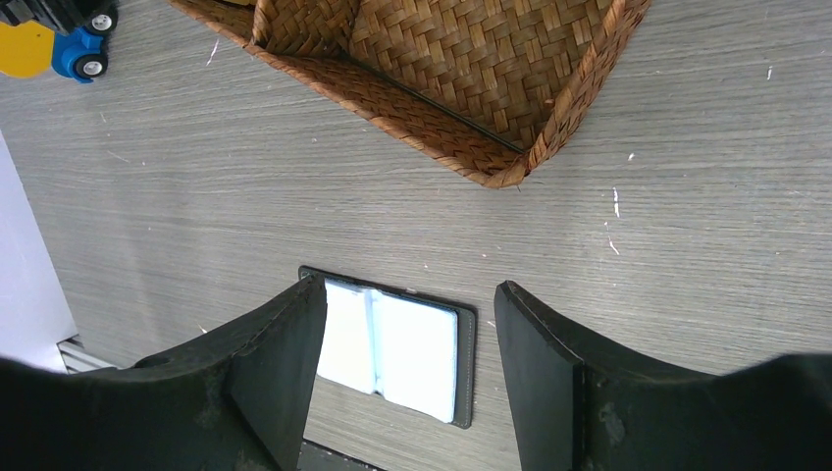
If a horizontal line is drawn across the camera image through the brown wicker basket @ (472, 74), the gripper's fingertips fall below it.
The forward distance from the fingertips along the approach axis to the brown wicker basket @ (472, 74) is 144 millimetres.
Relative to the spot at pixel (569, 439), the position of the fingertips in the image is higher.
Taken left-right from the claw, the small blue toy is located 300 millimetres to the left.
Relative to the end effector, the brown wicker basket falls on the right.
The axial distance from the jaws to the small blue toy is 277 millimetres.
